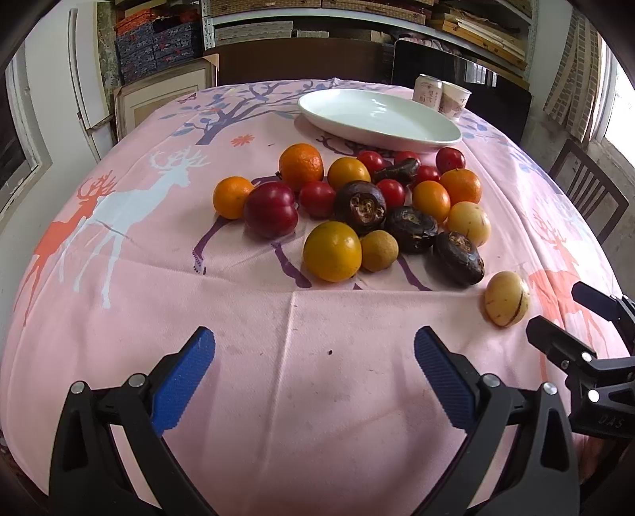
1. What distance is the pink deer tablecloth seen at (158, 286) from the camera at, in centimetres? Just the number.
15.2
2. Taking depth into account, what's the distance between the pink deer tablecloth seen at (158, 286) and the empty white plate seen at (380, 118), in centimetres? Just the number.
40.0
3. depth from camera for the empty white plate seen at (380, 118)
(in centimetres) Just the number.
35.4
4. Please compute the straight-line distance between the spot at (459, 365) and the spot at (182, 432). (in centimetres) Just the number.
13.9
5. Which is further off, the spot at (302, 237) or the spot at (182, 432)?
spot at (302, 237)
